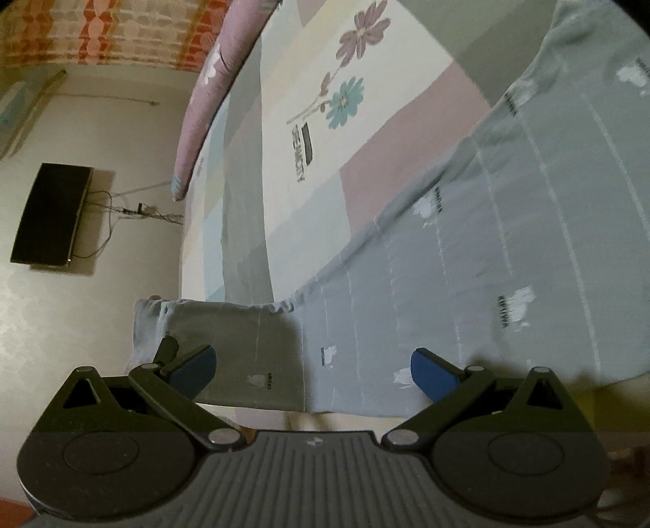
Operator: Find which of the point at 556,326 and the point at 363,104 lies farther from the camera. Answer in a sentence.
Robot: It would be the point at 363,104.
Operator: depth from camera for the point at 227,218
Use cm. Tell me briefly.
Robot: 64.6 centimeters from the camera.
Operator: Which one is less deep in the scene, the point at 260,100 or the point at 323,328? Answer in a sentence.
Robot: It's the point at 323,328.
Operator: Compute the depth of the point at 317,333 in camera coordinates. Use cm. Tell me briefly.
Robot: 31.9 centimeters or so.
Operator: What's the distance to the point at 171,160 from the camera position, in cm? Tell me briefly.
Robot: 194.1 centimeters from the camera.
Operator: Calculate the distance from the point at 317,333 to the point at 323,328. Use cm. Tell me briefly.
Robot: Roughly 1.3 centimeters in a straight line.
